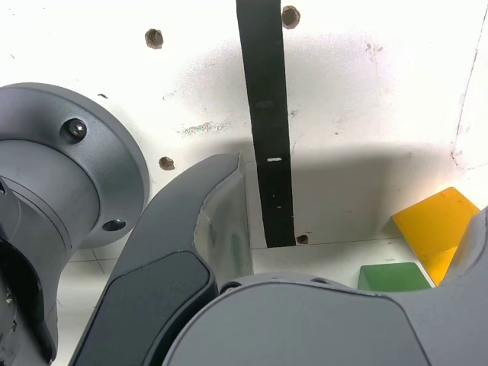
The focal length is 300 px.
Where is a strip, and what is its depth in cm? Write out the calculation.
Location: (269, 115)
Edge pixels: (251, 124), (287, 121)
Apparent size = √((287 - 251)² + (124 - 121)²) = 36 px
Physical size ≈ 2.0 cm
Distance = focal length · physical size / apparent size = 300 · 2.0 / 36 = 16.7 cm
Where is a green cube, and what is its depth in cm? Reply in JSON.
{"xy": [393, 277], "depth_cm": 20.4}
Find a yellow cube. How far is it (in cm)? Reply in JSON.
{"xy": [435, 224], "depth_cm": 17.2}
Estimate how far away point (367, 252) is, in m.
0.209
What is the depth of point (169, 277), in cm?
7.0
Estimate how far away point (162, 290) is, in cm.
6.7
